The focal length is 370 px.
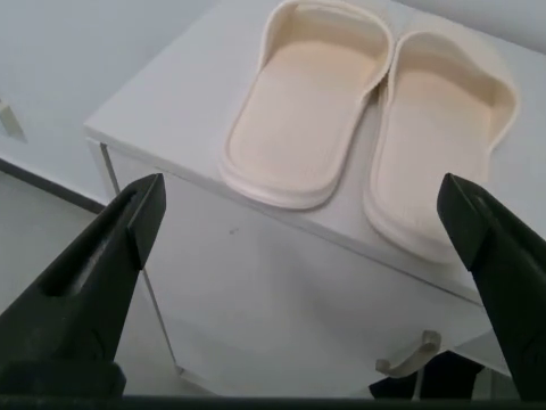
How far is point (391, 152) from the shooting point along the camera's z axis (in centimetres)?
23.0

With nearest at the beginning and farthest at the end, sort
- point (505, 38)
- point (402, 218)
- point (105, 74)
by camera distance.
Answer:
1. point (402, 218)
2. point (505, 38)
3. point (105, 74)

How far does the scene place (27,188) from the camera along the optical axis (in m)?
1.101

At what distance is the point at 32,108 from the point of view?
77.7cm

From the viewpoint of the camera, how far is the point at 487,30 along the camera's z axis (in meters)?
0.385

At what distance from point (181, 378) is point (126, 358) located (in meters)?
0.143

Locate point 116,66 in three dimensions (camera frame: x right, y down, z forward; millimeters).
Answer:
(-252, -223, 598)

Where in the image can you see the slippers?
(414, 137)

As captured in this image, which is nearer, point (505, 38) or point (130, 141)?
point (130, 141)

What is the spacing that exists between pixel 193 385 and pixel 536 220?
33.95 inches

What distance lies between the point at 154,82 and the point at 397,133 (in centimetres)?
17.1

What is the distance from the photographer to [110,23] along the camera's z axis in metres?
0.539

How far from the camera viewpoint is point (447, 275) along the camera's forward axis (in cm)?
20.9

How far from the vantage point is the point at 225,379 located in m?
0.669

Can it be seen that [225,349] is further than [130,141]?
Yes

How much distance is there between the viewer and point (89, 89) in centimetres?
66.3

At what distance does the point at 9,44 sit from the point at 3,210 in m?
0.590

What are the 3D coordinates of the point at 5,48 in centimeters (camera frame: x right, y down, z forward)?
(-48.2, -28.2, 66.8)
